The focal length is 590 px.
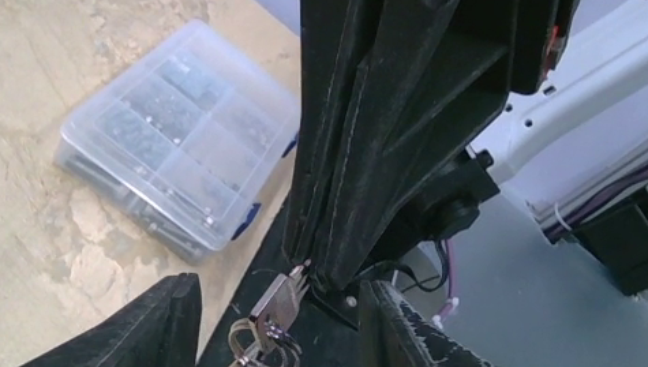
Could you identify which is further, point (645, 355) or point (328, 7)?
point (645, 355)

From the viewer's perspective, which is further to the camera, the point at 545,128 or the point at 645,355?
the point at 645,355

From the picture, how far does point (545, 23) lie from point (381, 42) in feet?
0.162

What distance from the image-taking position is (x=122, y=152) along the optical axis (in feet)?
1.277

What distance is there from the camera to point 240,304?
0.429 metres

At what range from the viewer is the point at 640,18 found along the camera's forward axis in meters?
0.410

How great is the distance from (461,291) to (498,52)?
0.468m

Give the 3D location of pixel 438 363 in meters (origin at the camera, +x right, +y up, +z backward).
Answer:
(0.017, -0.028, -0.089)

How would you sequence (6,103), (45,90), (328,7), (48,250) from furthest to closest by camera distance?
(45,90) > (6,103) > (48,250) > (328,7)

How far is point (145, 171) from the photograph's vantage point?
39.3 cm

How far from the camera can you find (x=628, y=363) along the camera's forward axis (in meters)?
0.720

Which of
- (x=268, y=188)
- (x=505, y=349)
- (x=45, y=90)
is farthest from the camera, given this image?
(x=505, y=349)

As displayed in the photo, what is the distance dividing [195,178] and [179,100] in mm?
75

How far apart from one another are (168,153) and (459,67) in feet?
0.967

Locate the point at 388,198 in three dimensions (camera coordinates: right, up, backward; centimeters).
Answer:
(1.7, -0.4, -16.0)

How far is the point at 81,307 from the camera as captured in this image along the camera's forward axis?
1.155ft

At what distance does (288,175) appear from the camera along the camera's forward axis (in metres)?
0.548

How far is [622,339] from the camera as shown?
0.752 meters

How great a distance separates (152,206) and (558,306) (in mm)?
519

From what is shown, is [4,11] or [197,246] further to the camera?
[4,11]

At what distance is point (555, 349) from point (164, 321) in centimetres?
61.9

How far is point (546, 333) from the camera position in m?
0.648

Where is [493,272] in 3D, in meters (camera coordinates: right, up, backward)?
(0.187, -0.099, -0.653)
